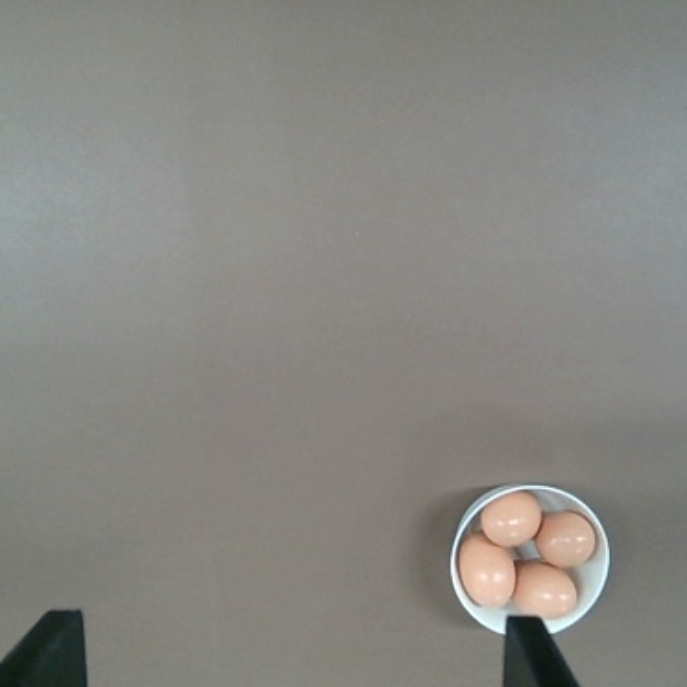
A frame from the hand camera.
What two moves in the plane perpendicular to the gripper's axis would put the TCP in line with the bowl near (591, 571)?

right 19.5 cm and down 13.1 cm

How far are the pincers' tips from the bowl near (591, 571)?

42.2 cm

